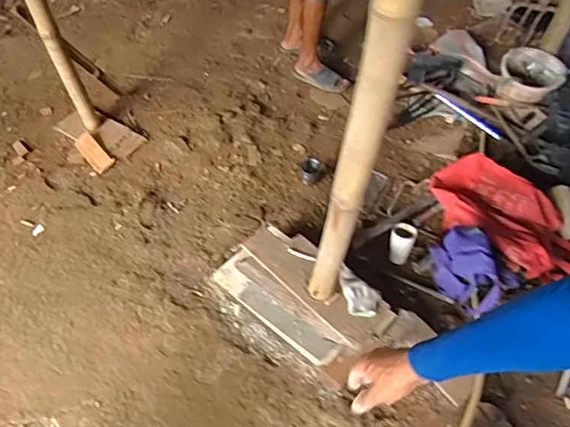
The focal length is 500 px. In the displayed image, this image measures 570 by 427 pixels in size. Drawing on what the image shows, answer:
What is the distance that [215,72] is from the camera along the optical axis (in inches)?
91.71

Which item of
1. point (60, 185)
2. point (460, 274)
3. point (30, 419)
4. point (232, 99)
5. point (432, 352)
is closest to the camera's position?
point (432, 352)

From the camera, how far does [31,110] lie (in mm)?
2044

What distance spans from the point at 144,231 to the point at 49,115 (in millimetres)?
771

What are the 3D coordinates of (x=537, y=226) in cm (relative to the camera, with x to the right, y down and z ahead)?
(89.4, 4.6, 183.4)

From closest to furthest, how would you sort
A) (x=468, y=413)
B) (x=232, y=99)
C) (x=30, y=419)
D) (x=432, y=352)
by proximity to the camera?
(x=432, y=352) < (x=30, y=419) < (x=468, y=413) < (x=232, y=99)

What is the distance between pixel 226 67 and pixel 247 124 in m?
0.442

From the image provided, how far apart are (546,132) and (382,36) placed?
179.0cm

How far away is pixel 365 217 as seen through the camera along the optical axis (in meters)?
1.865

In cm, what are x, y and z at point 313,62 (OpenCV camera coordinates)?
(13.0, -69.8, 231.6)

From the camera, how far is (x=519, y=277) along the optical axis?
1670mm

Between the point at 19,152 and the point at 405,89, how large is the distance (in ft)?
5.594

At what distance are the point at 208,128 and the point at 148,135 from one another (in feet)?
0.809

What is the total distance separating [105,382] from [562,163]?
1869 millimetres

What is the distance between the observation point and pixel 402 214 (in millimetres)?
1868

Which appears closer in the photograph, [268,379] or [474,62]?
[268,379]

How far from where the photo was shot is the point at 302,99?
228.5 cm

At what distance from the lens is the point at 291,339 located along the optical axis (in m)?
1.399

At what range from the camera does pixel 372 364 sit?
2.284 feet

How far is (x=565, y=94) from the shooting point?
7.473 feet

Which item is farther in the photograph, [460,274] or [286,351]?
[460,274]

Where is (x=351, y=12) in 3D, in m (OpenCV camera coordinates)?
(0.355, -1.089, 2.716)
